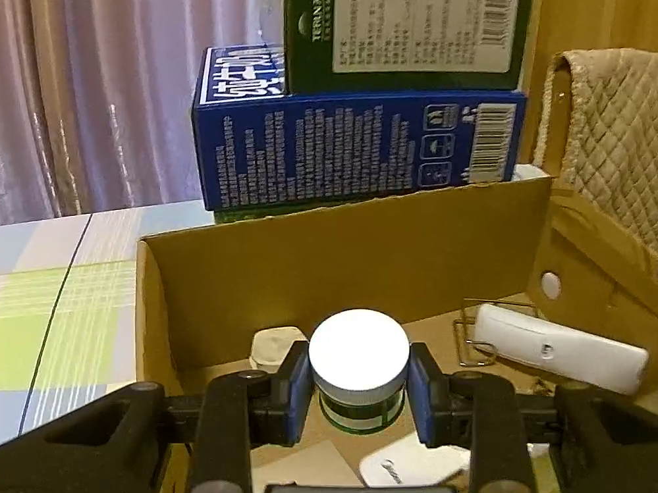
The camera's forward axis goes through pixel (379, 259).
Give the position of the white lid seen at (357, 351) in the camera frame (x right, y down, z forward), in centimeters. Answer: (-0.1, 3.4, 14.1)
